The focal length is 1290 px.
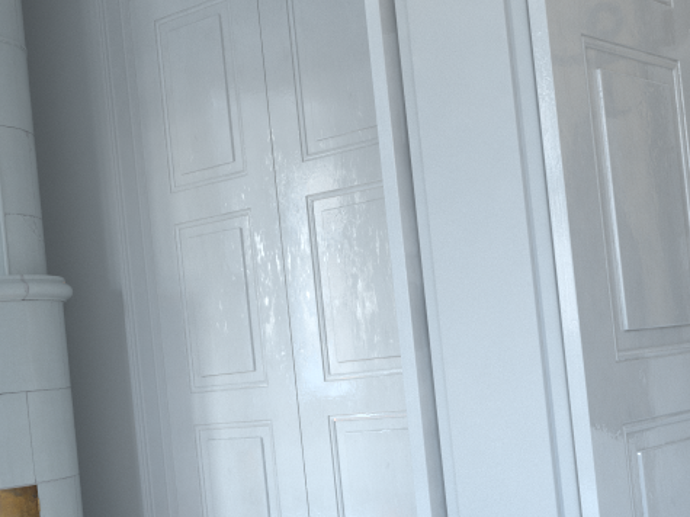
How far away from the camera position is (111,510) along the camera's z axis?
4.89 meters

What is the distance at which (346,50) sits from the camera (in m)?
4.10

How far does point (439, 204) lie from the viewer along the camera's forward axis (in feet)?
8.08

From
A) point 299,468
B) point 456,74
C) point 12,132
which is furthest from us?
point 12,132

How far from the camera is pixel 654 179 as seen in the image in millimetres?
2570

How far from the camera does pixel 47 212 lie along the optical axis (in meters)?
5.13

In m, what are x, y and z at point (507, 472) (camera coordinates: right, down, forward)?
(0.30, 0.40, 2.36)

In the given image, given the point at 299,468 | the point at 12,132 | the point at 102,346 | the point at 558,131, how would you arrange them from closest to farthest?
1. the point at 558,131
2. the point at 299,468
3. the point at 12,132
4. the point at 102,346

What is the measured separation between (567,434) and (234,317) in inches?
88.4

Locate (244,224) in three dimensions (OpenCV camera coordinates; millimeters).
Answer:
(-342, -115, 4391)

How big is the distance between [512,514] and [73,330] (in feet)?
9.87

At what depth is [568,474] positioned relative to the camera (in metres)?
2.30

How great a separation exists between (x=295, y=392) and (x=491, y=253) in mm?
1954

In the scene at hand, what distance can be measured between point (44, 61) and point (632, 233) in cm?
326

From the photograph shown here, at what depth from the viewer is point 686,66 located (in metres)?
2.76

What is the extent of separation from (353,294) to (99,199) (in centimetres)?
133

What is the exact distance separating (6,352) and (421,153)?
2286 millimetres

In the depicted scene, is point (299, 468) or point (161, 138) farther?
point (161, 138)

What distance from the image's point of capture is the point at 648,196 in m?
2.54

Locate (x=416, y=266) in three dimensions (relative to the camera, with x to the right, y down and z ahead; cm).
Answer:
(14, 2, 253)

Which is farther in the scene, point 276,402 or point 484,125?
point 276,402

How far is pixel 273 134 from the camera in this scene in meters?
4.30

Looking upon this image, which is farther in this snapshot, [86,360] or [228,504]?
[86,360]
